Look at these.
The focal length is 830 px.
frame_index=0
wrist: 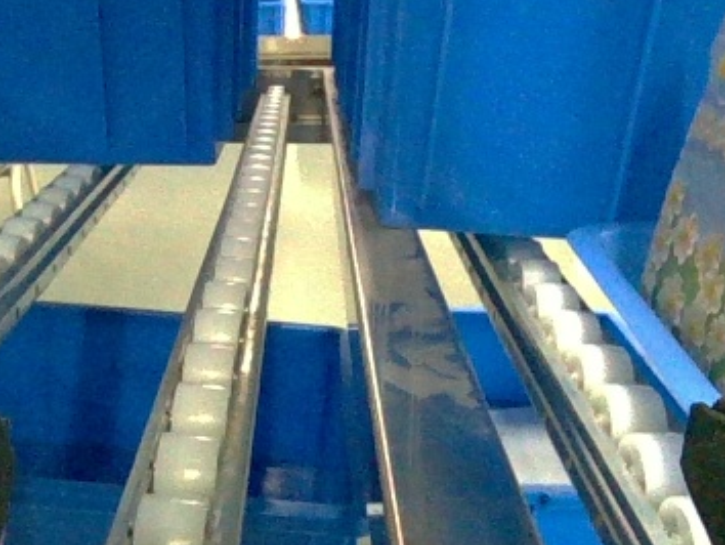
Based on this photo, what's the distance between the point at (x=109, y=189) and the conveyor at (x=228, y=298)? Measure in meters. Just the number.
0.311
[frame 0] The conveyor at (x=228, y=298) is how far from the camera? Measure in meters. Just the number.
0.417
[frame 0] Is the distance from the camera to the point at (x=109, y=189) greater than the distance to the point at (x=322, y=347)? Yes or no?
no
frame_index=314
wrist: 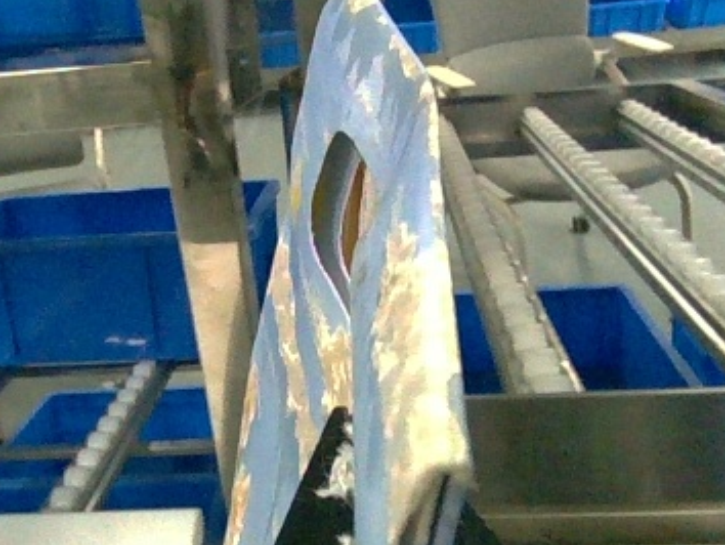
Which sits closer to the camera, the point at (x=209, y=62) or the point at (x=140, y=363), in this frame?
point at (x=209, y=62)
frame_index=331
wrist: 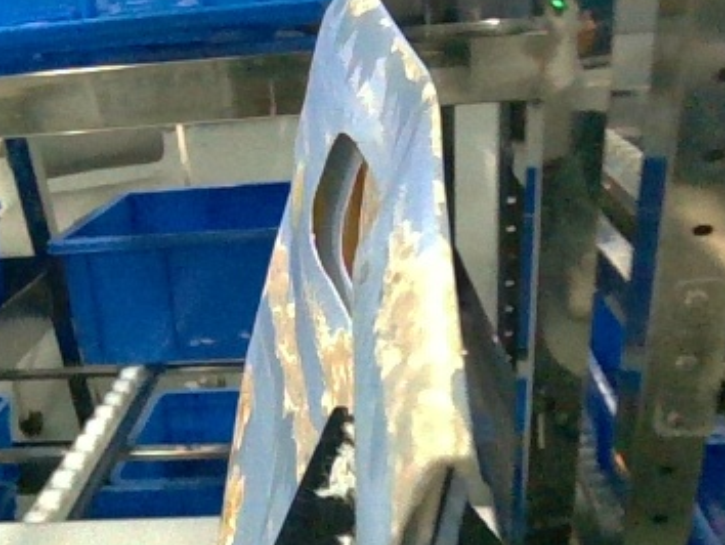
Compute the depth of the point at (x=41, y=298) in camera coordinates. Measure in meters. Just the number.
1.214
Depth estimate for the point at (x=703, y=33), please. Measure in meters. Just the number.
0.472
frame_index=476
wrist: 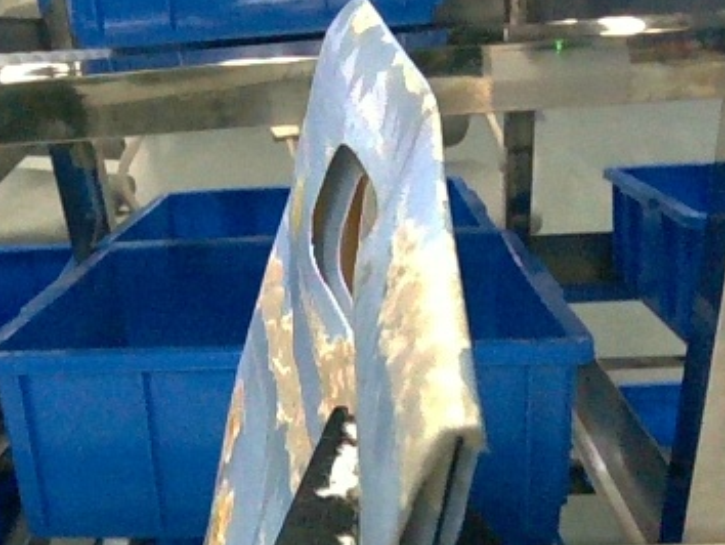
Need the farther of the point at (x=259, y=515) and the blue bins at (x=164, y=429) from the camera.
blue bins at (x=164, y=429)
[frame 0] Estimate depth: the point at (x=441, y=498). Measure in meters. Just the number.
0.245
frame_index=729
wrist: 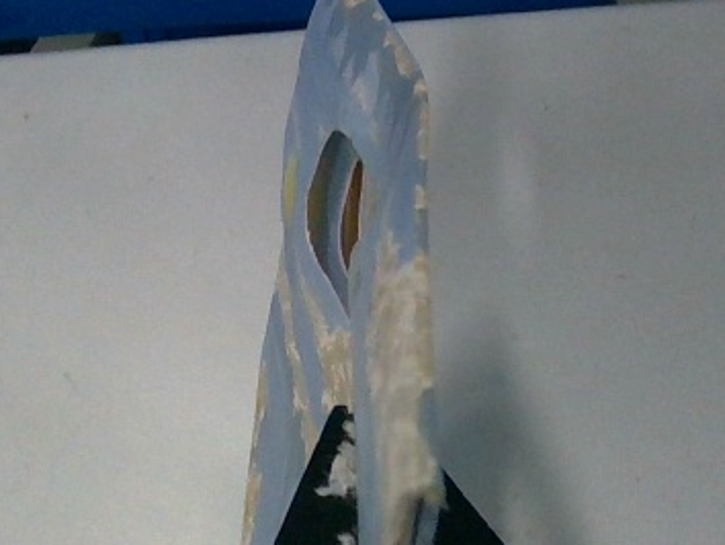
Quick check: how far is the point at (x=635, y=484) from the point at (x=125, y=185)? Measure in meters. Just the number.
0.192
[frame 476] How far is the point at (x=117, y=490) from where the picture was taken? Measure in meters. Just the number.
0.645
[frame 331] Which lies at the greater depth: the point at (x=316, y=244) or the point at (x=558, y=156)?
point at (x=558, y=156)
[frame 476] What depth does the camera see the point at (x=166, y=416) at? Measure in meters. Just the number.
0.621
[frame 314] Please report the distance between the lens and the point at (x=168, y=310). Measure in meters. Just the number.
1.005
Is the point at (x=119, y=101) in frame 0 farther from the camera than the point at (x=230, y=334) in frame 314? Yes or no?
yes
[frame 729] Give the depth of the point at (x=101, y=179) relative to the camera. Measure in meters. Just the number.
0.296
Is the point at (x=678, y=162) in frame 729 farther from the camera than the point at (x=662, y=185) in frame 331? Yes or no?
no
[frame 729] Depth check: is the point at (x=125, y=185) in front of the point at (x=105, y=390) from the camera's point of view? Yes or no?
no
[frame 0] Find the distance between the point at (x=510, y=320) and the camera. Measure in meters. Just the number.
0.452
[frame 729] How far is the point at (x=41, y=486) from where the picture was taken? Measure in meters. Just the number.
0.234
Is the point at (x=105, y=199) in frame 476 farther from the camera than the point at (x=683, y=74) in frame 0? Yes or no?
yes
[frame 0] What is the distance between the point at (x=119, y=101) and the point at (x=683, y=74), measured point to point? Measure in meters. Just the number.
0.425
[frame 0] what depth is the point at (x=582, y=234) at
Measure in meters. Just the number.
0.434
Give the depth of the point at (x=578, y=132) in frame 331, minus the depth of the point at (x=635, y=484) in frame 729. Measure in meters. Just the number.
0.253
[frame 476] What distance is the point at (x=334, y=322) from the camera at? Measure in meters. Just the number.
0.122
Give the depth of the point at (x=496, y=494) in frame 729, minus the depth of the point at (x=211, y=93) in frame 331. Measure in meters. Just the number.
-0.225
